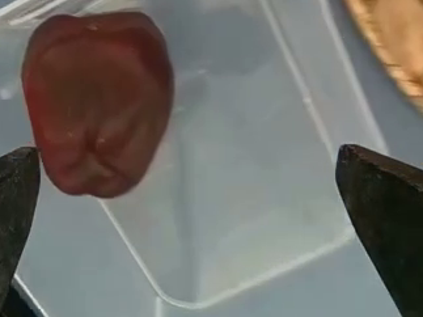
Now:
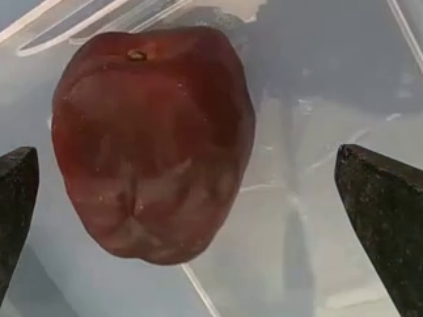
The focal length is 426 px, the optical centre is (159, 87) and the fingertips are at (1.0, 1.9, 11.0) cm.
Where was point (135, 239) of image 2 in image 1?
[90, 173]
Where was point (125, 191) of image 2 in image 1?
[89, 128]
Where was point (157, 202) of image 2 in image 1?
[115, 136]
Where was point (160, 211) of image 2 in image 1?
[116, 144]
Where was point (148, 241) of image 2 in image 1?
[101, 174]
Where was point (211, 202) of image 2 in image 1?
[151, 137]
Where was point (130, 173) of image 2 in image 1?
[94, 115]
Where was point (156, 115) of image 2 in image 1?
[113, 71]
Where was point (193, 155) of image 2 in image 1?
[141, 98]
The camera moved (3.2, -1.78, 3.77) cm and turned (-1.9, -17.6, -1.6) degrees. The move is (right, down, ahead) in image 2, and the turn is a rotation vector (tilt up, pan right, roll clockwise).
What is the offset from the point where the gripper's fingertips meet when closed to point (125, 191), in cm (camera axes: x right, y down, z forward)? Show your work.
Same point in image 1: (89, 128)
Lens distortion: small
Without the rotation = (89, 128) rotated by (1.9, 17.6, 1.6) degrees = (220, 113)
Disparity in x = 220 − 125 = 95 px
Pixels from centre = 220 − 159 = 61 px
Depth = (focal length × move right − pixels from centre × move ahead) / disparity = (426 × 3.2 − 61 × 3.77) / 95 = (1363.2 − 229.97) / 95 = 1133.23 / 95 = 11.9 cm
Right of the camera = (x − centre x) × depth / focal length = (125 − 159) × 11.9 / 426 = -0.9 cm
Down from the camera = (y − centre y) × depth / focal length = (191 − 87) × 11.9 / 426 = 2.9 cm
From the fingertips = (right, down, depth) − fingertips = (-0.9, 2.9, 11.9) − (1.0, 1.9, 11.0) = (-1.9, 1.0, 0.9) cm
Between the fingers? maybe
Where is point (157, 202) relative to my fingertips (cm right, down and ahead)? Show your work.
Same point in image 1: (115, 136)
Lens distortion: small
Without the rotation = (115, 136) rotated by (1.9, 17.6, 1.6) degrees = (246, 123)
Disparity in x = 246 − 157 = 89 px
Pixels from centre = 246 − 159 = 87 px
Depth = (focal length × move right − pixels from centre × move ahead) / disparity = (426 × 3.2 − 87 × 3.77) / 89 = (1363.2 − 327.99) / 89 = 1035.21 / 89 = 11.6 cm
Right of the camera = (x − centre x) × depth / focal length = (157 − 159) × 11.6 / 426 = -0.1 cm
Down from the camera = (y − centre y) × depth / focal length = (202 − 87) × 11.6 / 426 = 3.1 cm
From the fingertips = (right, down, depth) − fingertips = (-0.1, 3.1, 11.6) − (1.0, 1.9, 11.0) = (-1.1, 1.2, 0.6) cm
Between the fingers? maybe
